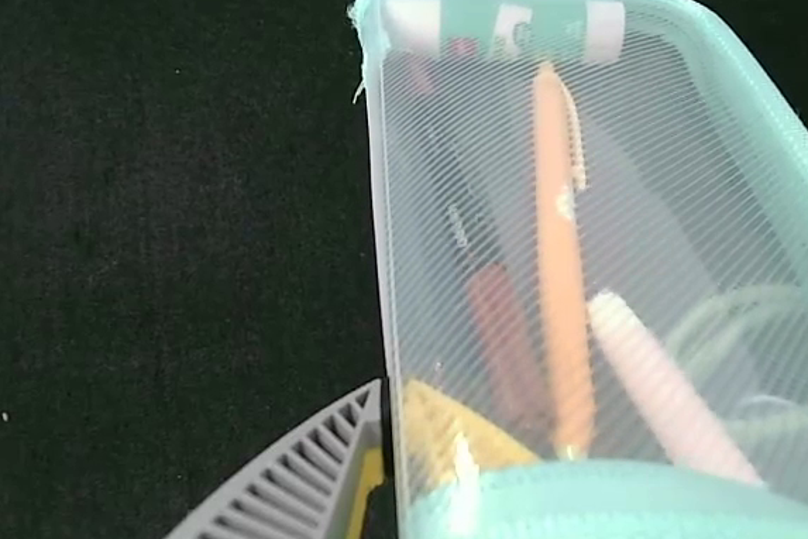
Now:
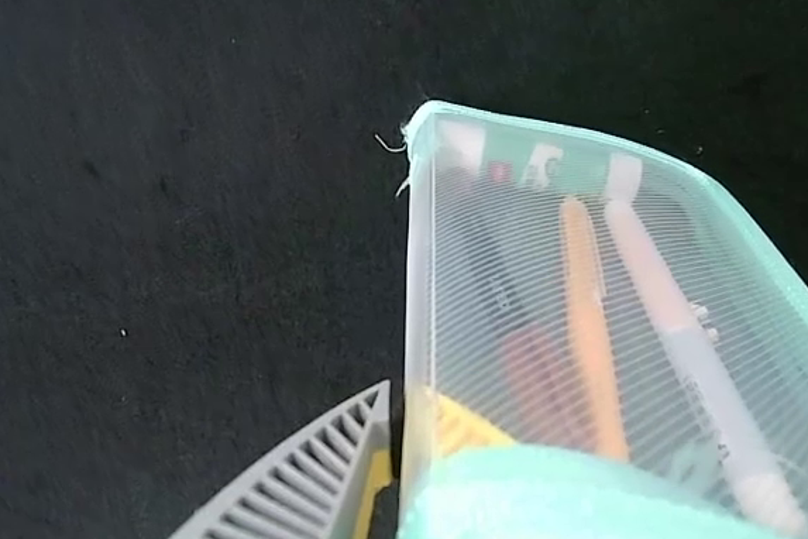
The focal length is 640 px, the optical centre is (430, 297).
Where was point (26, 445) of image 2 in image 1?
out of view
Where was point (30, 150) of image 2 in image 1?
out of view
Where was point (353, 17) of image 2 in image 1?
out of view
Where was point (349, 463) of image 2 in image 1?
on the gripper
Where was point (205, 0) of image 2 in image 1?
out of view
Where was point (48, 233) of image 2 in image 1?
out of view
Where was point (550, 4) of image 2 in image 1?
out of view
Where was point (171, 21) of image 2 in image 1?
out of view
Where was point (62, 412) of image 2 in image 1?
out of view
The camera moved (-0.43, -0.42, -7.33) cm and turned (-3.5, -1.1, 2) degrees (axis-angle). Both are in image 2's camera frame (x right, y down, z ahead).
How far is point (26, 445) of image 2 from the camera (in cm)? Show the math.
Same point in image 1: out of view, so can't triangulate
Depth ~ 27.6 cm
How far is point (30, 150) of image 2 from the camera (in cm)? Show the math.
Same point in image 1: out of view, so can't triangulate
Depth ~ 27.6 cm
